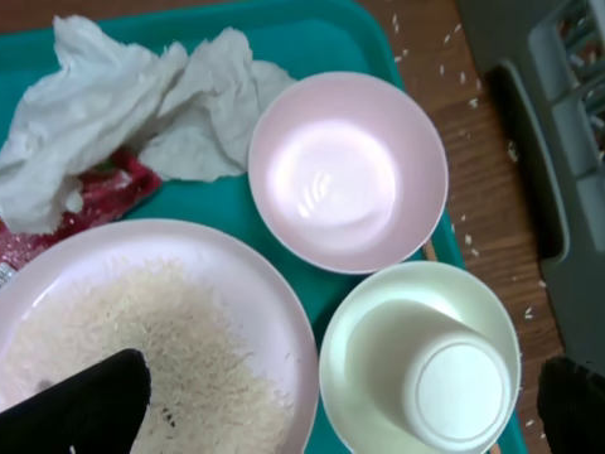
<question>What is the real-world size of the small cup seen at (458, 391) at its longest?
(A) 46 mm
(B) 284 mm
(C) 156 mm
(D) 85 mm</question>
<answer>D</answer>
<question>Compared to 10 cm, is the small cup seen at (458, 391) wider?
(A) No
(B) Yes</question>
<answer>A</answer>
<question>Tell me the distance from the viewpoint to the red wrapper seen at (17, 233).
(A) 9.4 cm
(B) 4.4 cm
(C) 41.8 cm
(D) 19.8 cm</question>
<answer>D</answer>
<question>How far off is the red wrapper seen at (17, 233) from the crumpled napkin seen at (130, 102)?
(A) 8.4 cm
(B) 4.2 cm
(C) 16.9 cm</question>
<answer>A</answer>
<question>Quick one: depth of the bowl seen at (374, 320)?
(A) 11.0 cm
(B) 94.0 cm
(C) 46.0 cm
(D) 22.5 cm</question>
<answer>D</answer>
